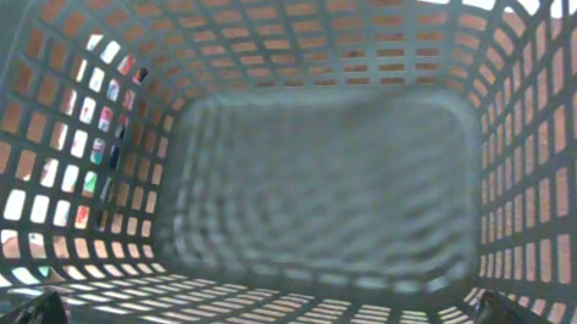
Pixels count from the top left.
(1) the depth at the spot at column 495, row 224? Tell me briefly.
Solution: Close to 33.4 centimeters.
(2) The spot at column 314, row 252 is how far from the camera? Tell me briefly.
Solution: I'd estimate 42.0 centimeters.
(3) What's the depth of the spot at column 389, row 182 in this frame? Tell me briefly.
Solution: The camera is 41.8 centimeters from the spot at column 389, row 182.
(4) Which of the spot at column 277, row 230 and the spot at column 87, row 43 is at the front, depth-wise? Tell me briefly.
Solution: Closer: the spot at column 87, row 43
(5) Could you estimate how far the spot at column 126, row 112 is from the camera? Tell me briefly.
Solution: Close to 43.4 centimeters.
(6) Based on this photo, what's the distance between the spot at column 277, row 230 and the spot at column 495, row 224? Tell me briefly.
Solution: My estimate is 21.4 centimeters.
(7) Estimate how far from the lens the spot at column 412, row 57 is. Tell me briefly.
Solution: The depth is 38.2 centimeters.
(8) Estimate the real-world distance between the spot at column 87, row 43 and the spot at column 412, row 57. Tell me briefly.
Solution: Around 31.0 centimeters, point to point.
